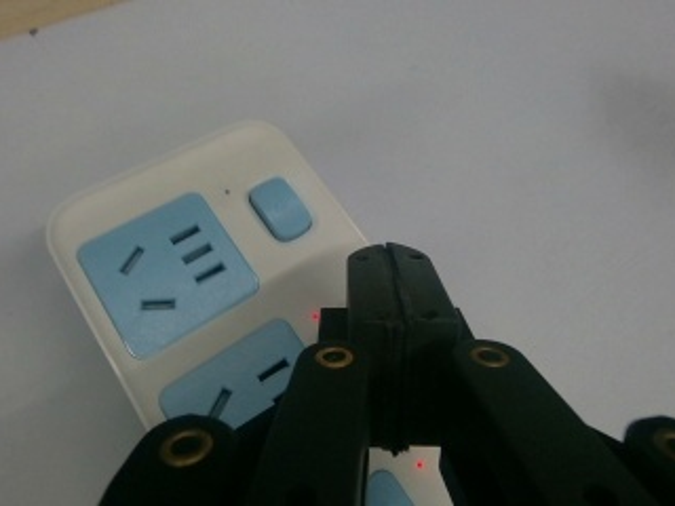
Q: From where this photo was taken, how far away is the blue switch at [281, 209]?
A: 12.4 cm
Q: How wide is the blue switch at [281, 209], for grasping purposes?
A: 1.1 cm
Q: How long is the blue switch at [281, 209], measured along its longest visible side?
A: 1.8 cm
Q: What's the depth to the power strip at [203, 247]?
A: 11.7 cm
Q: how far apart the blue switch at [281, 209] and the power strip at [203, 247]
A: 2.3 cm
